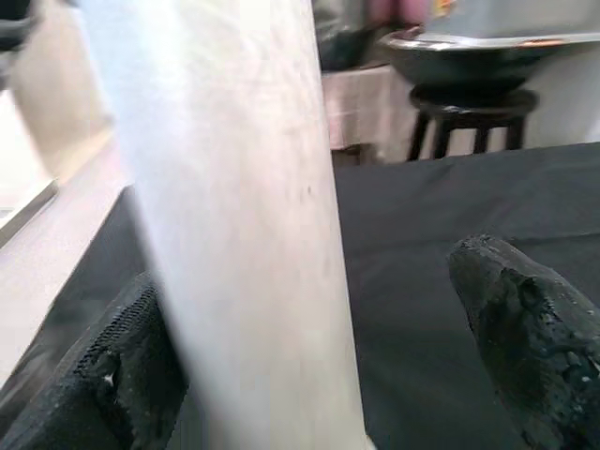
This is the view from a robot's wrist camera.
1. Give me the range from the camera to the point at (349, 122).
1039 mm
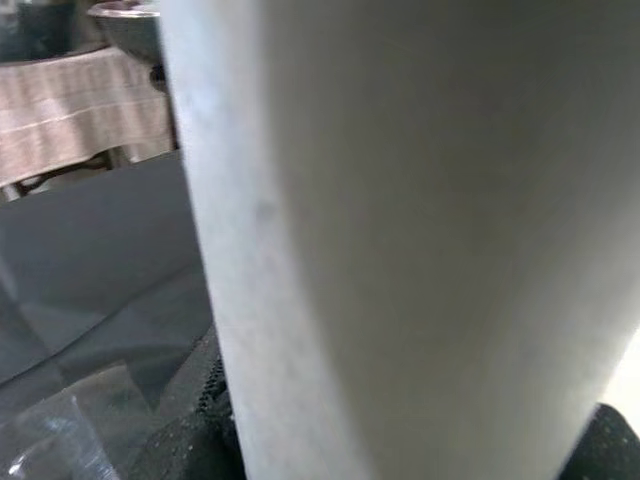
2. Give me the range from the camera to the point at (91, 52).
799 mm
